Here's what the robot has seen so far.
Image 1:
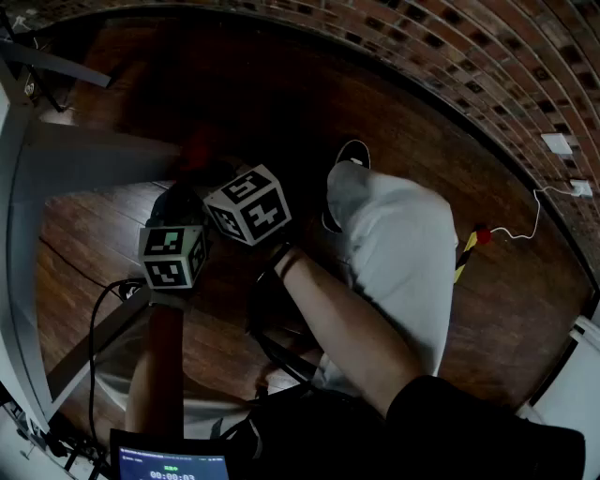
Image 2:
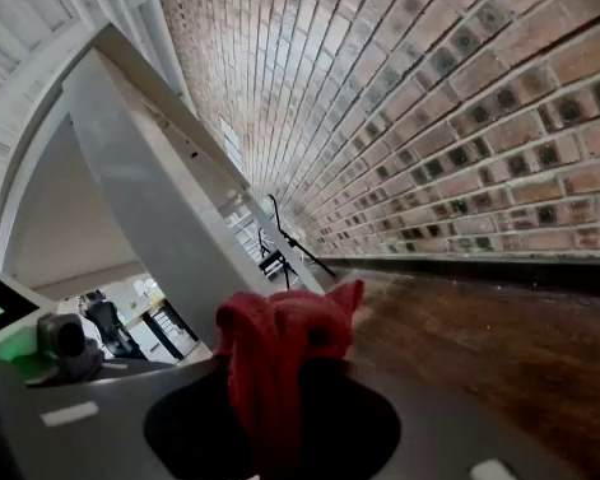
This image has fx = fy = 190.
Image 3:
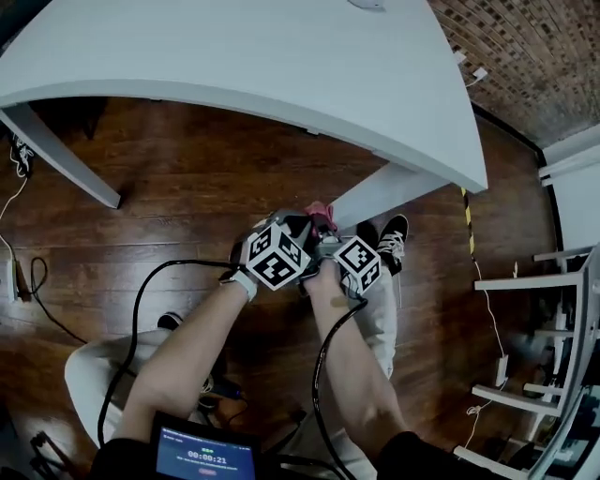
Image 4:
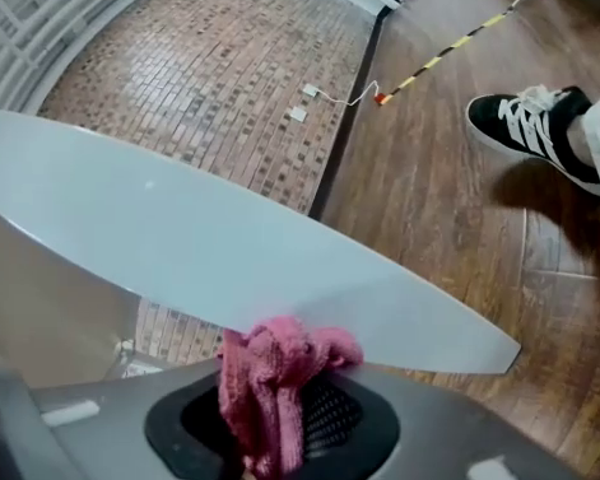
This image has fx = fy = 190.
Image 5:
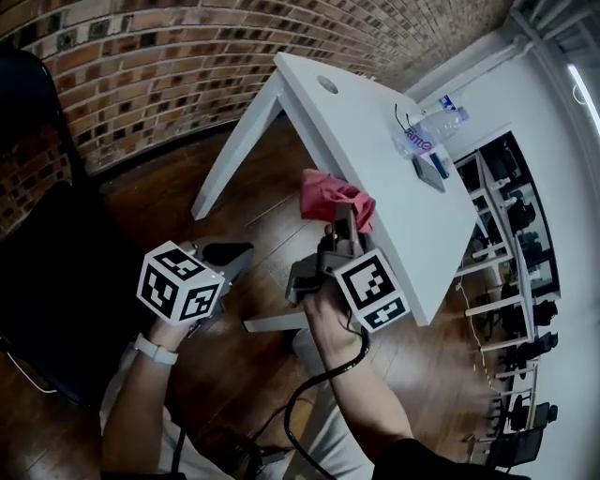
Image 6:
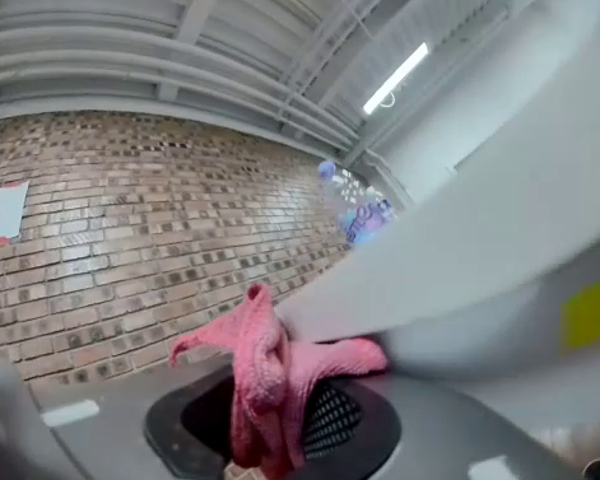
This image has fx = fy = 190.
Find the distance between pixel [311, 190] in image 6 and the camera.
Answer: 185.2 centimetres.
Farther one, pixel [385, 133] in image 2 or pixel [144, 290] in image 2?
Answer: Pixel [144, 290] in image 2.
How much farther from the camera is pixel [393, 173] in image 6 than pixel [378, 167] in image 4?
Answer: 248.9 centimetres.
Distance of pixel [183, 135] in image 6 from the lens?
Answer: 116.1 centimetres.
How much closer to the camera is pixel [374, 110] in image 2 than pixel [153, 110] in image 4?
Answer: 40.0 centimetres.
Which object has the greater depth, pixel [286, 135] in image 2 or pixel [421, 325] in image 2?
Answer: Pixel [286, 135] in image 2.
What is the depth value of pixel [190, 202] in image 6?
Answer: 88.5 centimetres.
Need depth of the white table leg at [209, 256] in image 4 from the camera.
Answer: 7.7 centimetres.
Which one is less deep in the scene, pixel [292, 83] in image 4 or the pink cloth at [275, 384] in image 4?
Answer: The pink cloth at [275, 384] in image 4.
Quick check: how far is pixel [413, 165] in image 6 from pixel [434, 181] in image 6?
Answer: 47.0 centimetres.
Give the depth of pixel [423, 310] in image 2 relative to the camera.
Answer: 56.5 centimetres.
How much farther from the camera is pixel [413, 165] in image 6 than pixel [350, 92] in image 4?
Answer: 178.6 centimetres.
